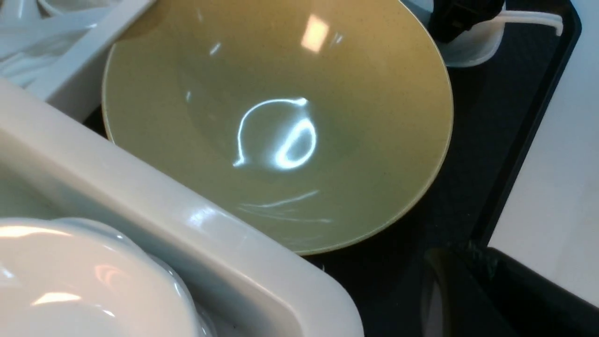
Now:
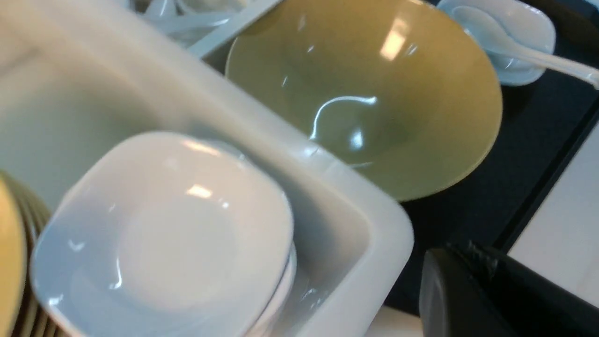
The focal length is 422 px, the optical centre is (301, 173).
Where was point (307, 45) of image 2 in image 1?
[210, 44]
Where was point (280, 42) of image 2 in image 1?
[175, 45]
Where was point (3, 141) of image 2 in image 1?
out of view
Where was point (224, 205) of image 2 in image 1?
[104, 311]
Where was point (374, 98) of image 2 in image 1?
[304, 98]
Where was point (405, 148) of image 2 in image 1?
[347, 155]
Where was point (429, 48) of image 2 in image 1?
[359, 31]
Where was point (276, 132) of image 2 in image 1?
[156, 198]
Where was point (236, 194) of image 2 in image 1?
[114, 292]
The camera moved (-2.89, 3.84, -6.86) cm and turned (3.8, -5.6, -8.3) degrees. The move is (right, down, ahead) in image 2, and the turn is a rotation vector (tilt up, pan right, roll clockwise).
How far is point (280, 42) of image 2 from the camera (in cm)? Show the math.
Match in image 1: (175, 45)
Lens distortion: small
With the camera's turn undone = (175, 45) rotated by (-3.8, 5.6, 8.3) degrees = (237, 64)
Disparity in x = 237 - 280 = -43 px
Pixels from centre = 237 - 301 = -64 px
Depth = (focal length · move right - pixels from centre · move ahead) / disparity = (422 · (-2.89) - (-64) · (-6.86)) / (-43) = (-1219.58 - 439.04) / (-43) = -1658.62 / (-43) = 38.6 cm
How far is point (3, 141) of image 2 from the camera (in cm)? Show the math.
Match in image 1: out of view, so can't triangulate
Depth ≈ 38.2 cm
